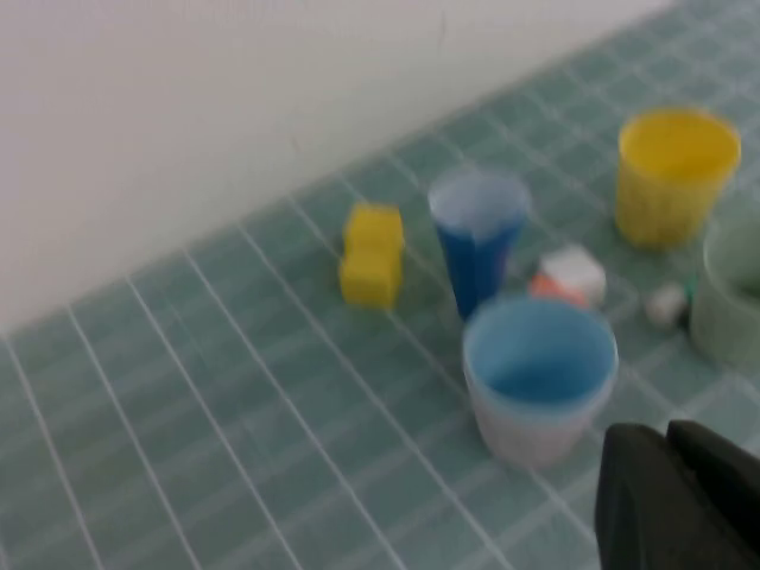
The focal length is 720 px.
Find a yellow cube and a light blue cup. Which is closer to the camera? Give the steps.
Yellow cube: pixel (371, 273), depth ≈ 52.0 cm
Light blue cup: pixel (539, 355), depth ≈ 43.1 cm
Depths: 43.1 < 52.0
Closer: light blue cup
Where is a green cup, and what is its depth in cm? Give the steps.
Pixel: (727, 297)
Edges: (724, 222), (724, 362)
Span in pixels = 362 − 222 = 140 px
True span ≈ 9.2 cm
Distance from the camera = focal length × true span / span in pixels = 720 × 9.2 / 140 = 47.3 cm
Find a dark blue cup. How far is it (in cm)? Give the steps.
Pixel: (479, 207)
Edges: (470, 168), (502, 282)
Span in pixels = √((502 − 470)² + (282 − 168)²) = 118 px
True span ≈ 7.7 cm
Distance from the camera = focal length × true span / span in pixels = 720 × 7.7 / 118 = 47.0 cm
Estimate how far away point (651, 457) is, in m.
0.099
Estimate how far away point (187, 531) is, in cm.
44.5
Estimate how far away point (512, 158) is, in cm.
63.6
